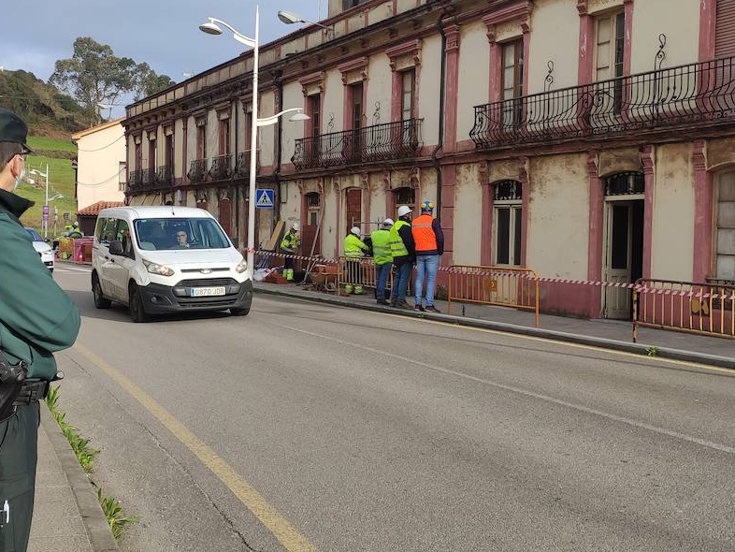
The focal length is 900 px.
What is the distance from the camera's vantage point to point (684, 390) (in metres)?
9.58

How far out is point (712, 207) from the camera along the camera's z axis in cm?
1592

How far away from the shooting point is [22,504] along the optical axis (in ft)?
8.86

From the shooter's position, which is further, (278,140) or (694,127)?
(278,140)

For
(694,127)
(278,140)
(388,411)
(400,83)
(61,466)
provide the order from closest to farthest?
(61,466) → (388,411) → (694,127) → (400,83) → (278,140)

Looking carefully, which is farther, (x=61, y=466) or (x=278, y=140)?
(x=278, y=140)

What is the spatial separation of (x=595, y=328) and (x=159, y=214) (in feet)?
26.2

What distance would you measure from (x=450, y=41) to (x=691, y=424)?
16.6 m

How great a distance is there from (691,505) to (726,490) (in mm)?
453

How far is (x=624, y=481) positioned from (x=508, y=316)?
11824 mm

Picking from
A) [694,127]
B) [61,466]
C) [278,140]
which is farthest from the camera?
[278,140]

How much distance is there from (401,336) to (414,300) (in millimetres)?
6317

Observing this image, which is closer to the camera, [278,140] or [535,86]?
[535,86]

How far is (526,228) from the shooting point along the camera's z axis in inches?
795

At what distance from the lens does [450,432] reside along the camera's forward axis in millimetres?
7258

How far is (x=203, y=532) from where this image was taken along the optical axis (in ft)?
16.4

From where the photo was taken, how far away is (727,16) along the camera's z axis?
15707 millimetres

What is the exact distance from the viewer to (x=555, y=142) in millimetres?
19051

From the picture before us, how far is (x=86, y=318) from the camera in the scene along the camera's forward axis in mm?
15754

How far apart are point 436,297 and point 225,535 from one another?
17.0m

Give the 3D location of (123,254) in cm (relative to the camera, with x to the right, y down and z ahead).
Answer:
(-436, -38, 1579)

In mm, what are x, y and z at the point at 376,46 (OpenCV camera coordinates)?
(250, -6708, 26027)

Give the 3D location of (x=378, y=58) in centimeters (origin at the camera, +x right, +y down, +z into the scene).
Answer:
(30, -636, 2607)
